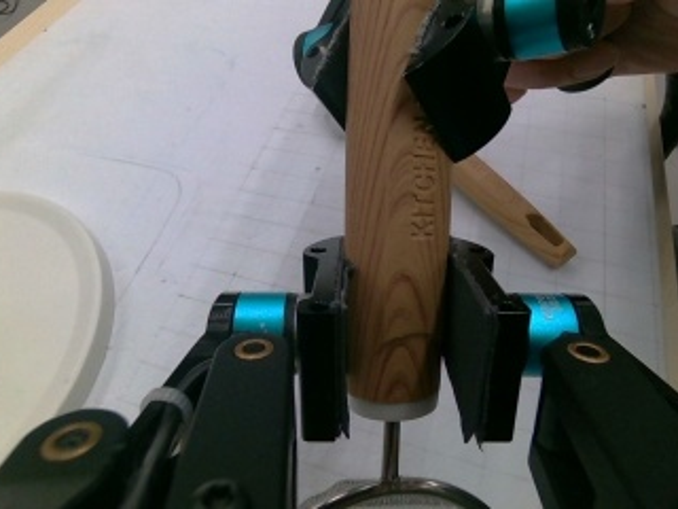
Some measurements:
is the wooden handle @ <393, 223> behind the wooden clip @ <515, 213> depth-wise
no
100 millimeters: is the spot at pixel <568, 174> farther than that from the camera?
yes
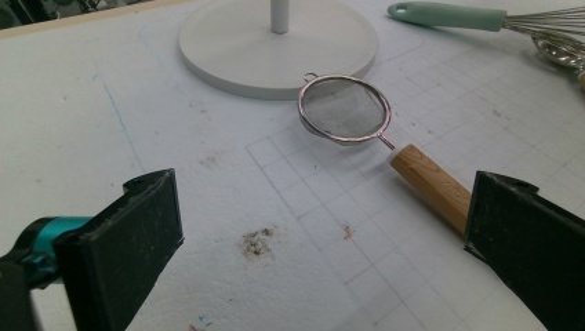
is the strainer @ <344, 109> behind the spot at pixel <242, 28> depth-wise
no
140 millimeters: is the spot at pixel <454, 134> farther than that from the camera?
yes
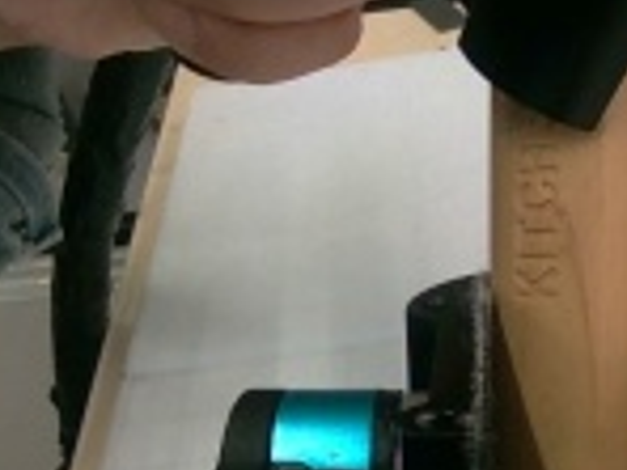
is the spot at pixel <468, 209> behind the handle @ <586, 429> depth-wise
yes
680 millimeters: is the spot at pixel <226, 357> farther than that from the camera?
no
